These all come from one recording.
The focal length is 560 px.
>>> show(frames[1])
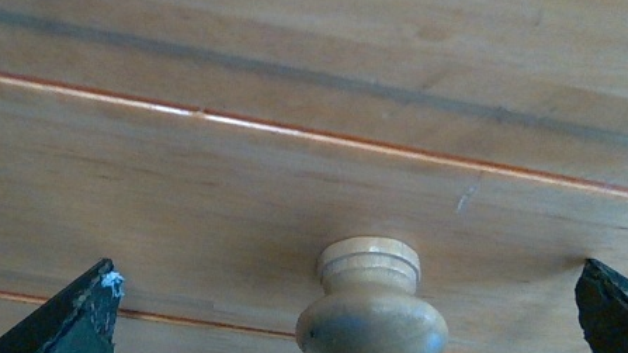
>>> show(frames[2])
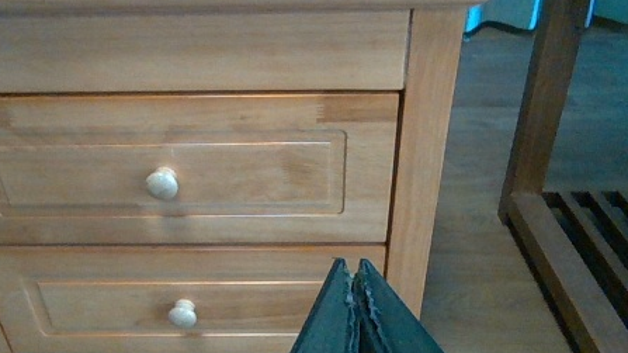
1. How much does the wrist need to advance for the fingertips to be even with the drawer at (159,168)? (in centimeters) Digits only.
30
